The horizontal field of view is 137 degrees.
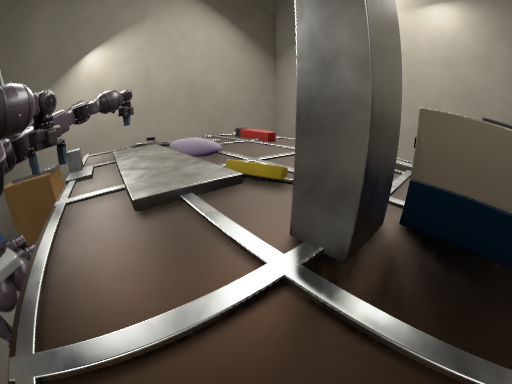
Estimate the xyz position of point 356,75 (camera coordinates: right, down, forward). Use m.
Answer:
(0.082, -0.095, 0.143)

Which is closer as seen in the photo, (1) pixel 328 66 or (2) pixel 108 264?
(1) pixel 328 66

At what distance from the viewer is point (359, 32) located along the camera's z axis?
126mm

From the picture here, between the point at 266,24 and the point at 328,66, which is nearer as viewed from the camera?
the point at 328,66

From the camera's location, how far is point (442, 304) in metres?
0.12

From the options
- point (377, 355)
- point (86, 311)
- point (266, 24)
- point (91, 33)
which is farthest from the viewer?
point (266, 24)

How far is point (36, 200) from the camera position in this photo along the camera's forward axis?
116.8 cm

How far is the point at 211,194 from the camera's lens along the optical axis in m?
0.38

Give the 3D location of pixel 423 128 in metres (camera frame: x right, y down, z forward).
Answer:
(0.218, -0.083, 0.210)

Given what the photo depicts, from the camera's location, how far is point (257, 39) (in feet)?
9.66

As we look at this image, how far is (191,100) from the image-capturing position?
2640 millimetres

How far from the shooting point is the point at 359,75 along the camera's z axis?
0.14 meters

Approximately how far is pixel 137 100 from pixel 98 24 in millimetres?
1195

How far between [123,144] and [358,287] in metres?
2.77

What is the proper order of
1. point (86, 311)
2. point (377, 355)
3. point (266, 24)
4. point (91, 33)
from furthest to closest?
1. point (266, 24)
2. point (91, 33)
3. point (86, 311)
4. point (377, 355)

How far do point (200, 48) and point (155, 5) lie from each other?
3.082 ft

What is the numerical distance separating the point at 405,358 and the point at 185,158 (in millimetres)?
618

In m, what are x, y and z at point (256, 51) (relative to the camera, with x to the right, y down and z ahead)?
(0.008, -2.328, 3.013)

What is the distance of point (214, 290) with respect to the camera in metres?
0.17

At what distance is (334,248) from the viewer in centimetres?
20.4

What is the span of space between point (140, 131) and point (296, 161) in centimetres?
267.9

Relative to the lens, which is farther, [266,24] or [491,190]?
[266,24]

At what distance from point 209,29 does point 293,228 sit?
3.30 m
